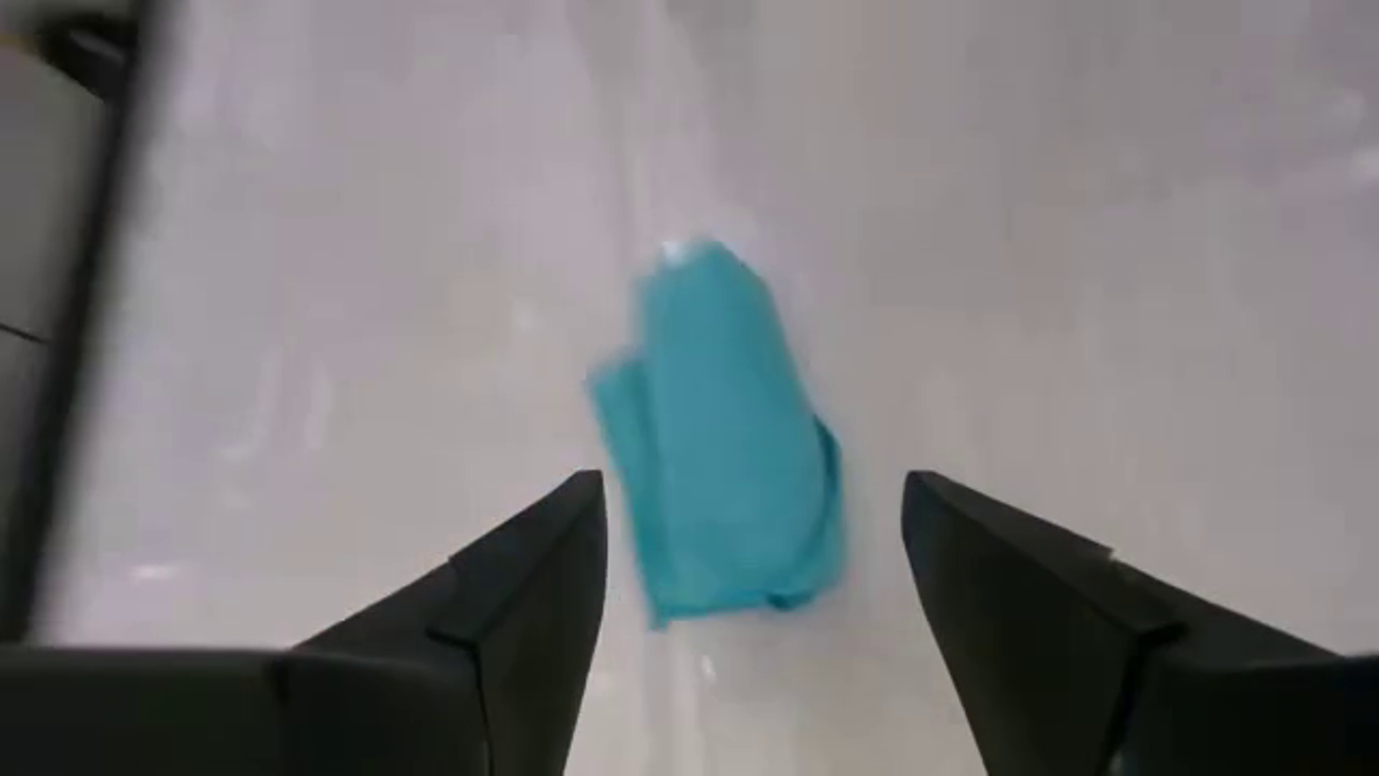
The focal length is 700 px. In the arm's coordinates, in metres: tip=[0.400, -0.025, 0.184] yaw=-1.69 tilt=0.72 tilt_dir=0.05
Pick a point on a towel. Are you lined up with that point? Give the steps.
Towel: at (716, 434)
Going straight down, the gripper lands at: (790, 601)
Gap right in the image ≈ -0.027 m
Gap up in the image ≈ 0.065 m
Image right, in the arm's axes = (cos(yaw), sin(yaw)) = (cos(-1.69), sin(-1.69)) = (-0.119, -0.993)
Image up, in the arm's axes = (-sin(yaw), cos(yaw)) = (0.993, -0.119)
Move = gap right * image right + gap up * image up = -0.027 * (-0.119, -0.993) + 0.065 * (0.993, -0.119) = (0.068, 0.019) m
Goal = tip + move = (0.400, -0.025) + (0.068, 0.019) = (0.468, -0.006) m
Distance to move = sqrt(0.068^2 + 0.019^2) = 0.071 m
Lined up (within 0.02 m)? 0.071 >= 0.02, so no
